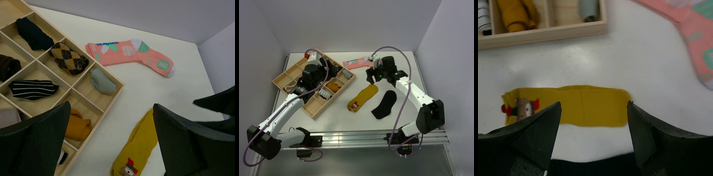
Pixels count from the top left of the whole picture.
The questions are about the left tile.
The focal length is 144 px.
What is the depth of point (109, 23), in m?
0.569
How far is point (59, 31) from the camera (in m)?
0.405
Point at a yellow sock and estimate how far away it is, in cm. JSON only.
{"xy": [141, 150], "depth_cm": 42.1}
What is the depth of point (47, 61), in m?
0.401
